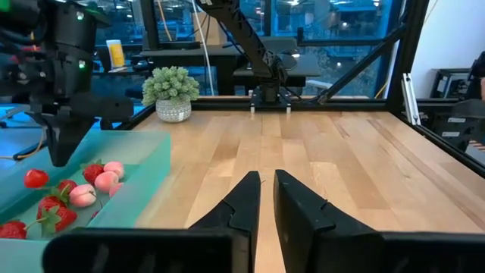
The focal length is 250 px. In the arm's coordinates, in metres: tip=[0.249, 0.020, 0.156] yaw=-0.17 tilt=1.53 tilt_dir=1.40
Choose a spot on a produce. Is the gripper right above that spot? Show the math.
Produce: pixel (35, 178)
Going straight down, the gripper lands: below the image
Error right in the image ≈ -0.303 m
Error up in the image ≈ 0.197 m
Image right, in the arm's axes = (cos(yaw), sin(yaw)) = (cos(-0.17), sin(-0.17)) = (0.986, -0.169)
Image up, in the arm's axes = (-sin(yaw), cos(yaw)) = (0.169, 0.986)
Move = error right × image right + error up × image up = -0.303 × (0.986, -0.169) + 0.197 × (0.169, 0.986) = (-0.265, 0.245) m
Goal = tip + move = (0.249, 0.020) + (-0.265, 0.245) = (-0.016, 0.265) m
Distance to move = √((-0.265)² + 0.245²) = 0.361 m
Lined up (within 0.02 m)? 0.361 ≥ 0.02, so no
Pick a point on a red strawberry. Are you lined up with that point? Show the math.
Red strawberry: pixel (12, 231)
Going straight down, the gripper lands: below the image
Error right in the image ≈ -0.286 m
Error up in the image ≈ 0.128 m
Image right, in the arm's axes = (cos(yaw), sin(yaw)) = (cos(-0.17), sin(-0.17)) = (0.986, -0.169)
Image up, in the arm's axes = (-sin(yaw), cos(yaw)) = (0.169, 0.986)
Move = error right × image right + error up × image up = -0.286 × (0.986, -0.169) + 0.128 × (0.169, 0.986) = (-0.260, 0.175) m
Goal = tip + move = (0.249, 0.020) + (-0.260, 0.175) = (-0.011, 0.195) m
Distance to move = √((-0.260)² + 0.175²) = 0.313 m
Lined up (within 0.02 m)? 0.313 ≥ 0.02, so no
